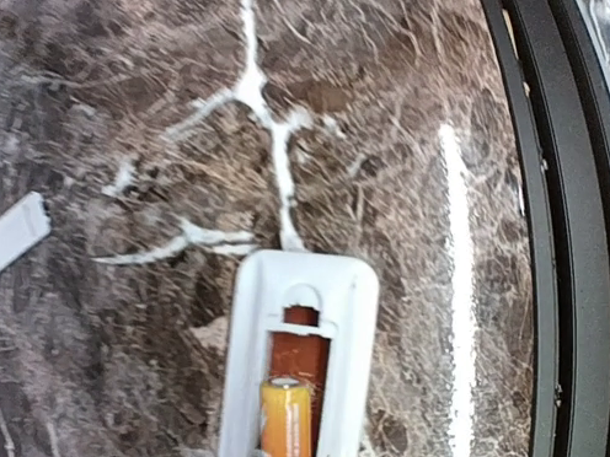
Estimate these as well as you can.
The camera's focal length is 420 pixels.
The point at (150, 136) or the point at (509, 283): which one is farther away from the camera?
the point at (150, 136)
Need depth of the point at (83, 356) from the camera. (in inches) A rough figure will do.
6 inches
camera to the point at (236, 236) distance pls
(in inches) A rough figure will do.
6 inches
How far off is the point at (365, 195) from whoever took this picture (inches)? A rough figure will do.
6 inches
In this picture, how far from the camera is the point at (529, 334) (inches)? A rough figure will do.
6 inches
the depth at the point at (495, 230) (inches)? A rough figure will do.
6 inches
Kindly provide the distance between the point at (365, 195) and the point at (150, 136). (in inches) A rough figure will do.
4 inches
